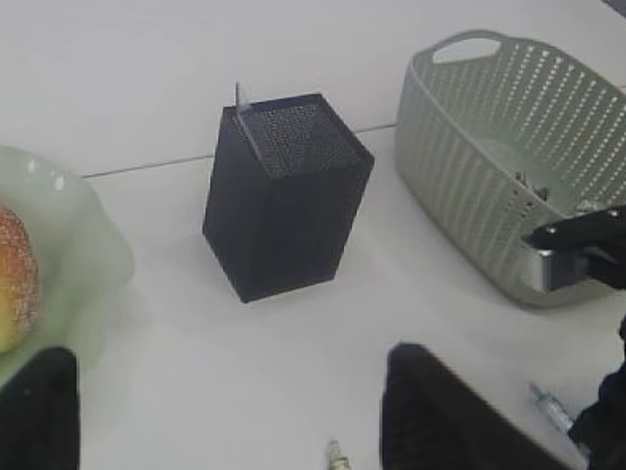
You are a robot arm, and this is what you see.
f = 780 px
> How much lateral travel brings the tool tip in line with the black pen holder near (290, 172) (centimeters)? Return JSON. Count left as positive.
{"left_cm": -3.8}
> What distance is the black pen holder near (290, 172) from the camera at (centimeters)? Return JSON.
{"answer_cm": 44.6}
